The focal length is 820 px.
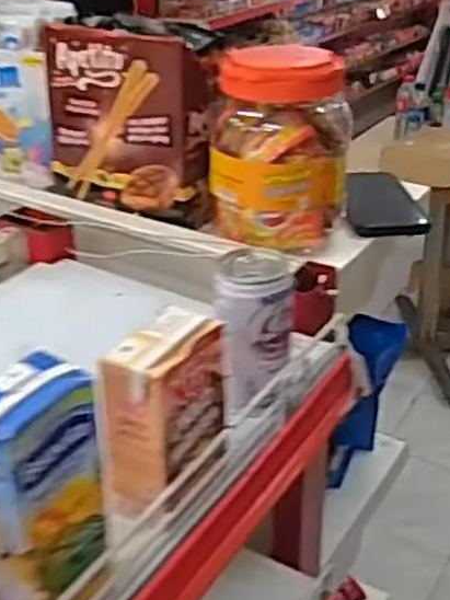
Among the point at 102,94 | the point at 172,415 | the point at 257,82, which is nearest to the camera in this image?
the point at 172,415

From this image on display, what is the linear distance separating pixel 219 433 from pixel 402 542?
6.247 feet

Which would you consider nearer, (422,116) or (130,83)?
(130,83)

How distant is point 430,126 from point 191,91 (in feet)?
6.12

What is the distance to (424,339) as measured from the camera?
2779 mm

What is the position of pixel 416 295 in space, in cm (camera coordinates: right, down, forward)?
(68.2, -1.9, 288.6)

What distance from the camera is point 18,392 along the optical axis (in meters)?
0.36

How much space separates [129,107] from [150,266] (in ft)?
0.52

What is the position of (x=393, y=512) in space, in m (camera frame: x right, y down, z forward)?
(0.468, 0.585, 2.297)

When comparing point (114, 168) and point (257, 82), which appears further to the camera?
point (114, 168)

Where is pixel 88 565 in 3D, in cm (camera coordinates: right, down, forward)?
(-6.4, 12.5, 40.8)

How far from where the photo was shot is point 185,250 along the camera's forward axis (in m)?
0.82

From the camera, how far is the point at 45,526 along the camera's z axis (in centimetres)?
37.7

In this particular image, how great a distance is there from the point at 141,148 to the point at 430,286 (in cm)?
213.2

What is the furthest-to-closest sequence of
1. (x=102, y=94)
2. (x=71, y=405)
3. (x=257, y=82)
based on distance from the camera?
1. (x=102, y=94)
2. (x=257, y=82)
3. (x=71, y=405)

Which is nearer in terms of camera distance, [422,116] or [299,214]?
[299,214]

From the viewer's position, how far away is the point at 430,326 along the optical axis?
110.48 inches

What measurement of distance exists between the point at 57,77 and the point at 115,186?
122 mm

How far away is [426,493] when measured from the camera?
7.668 ft

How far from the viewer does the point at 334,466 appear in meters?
1.03

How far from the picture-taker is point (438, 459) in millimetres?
2424

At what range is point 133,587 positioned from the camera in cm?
44.6

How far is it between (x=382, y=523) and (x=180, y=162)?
1701 millimetres
